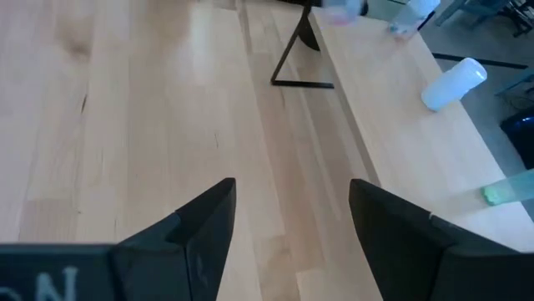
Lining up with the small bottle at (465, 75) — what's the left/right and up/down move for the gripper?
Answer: 20.9 cm right and 2.7 cm up should do it.
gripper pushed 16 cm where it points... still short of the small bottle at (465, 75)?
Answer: Yes
